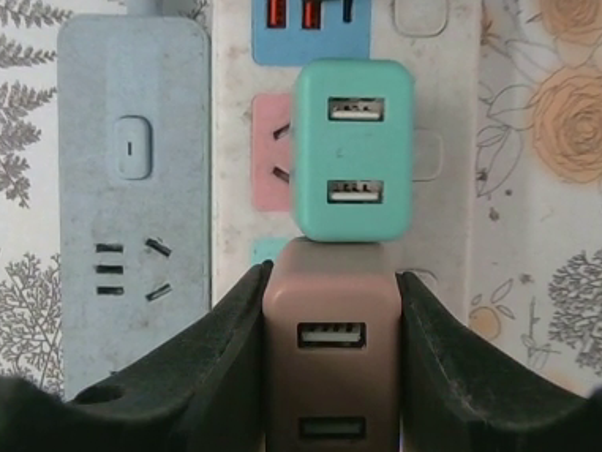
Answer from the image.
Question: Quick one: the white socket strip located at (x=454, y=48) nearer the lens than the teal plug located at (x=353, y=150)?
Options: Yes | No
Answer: No

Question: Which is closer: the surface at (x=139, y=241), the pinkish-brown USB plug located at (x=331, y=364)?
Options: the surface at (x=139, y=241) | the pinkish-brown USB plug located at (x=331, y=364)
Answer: the pinkish-brown USB plug located at (x=331, y=364)

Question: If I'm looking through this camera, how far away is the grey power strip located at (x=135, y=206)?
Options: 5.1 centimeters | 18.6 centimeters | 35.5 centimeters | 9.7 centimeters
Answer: 18.6 centimeters

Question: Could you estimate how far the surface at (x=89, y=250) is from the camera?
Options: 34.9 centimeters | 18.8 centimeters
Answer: 18.8 centimeters

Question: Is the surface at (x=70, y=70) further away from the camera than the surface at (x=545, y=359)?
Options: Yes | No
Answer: No

